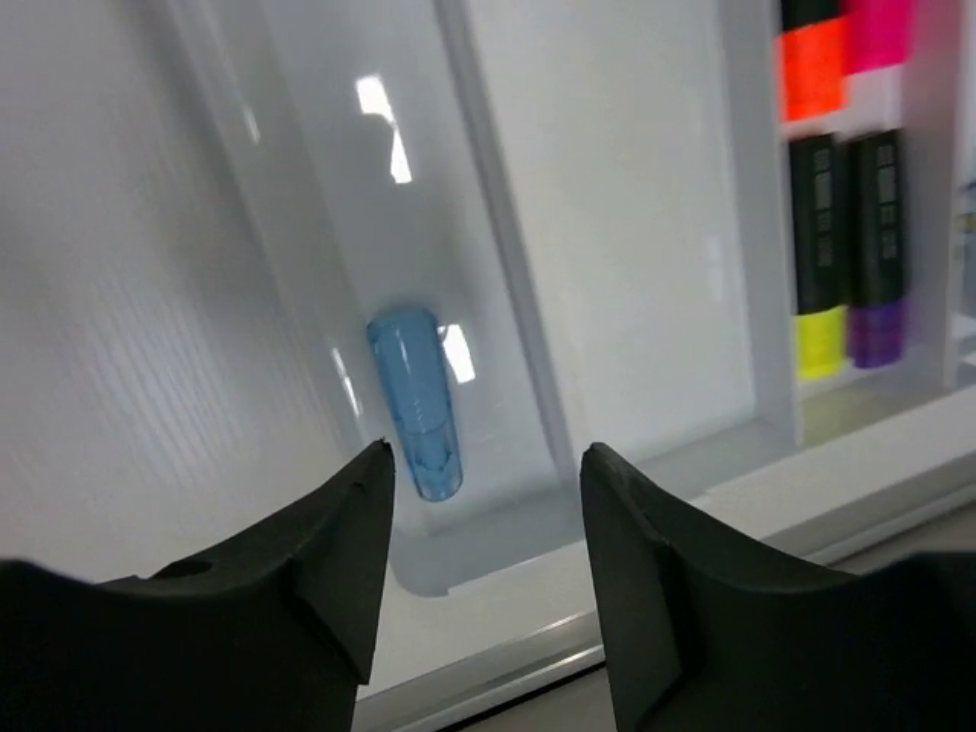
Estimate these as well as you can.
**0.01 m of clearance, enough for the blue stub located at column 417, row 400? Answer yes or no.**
No

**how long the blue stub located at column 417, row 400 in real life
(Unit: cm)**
Approx. 8.1 cm

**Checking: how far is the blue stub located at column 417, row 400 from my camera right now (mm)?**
Approx. 234 mm

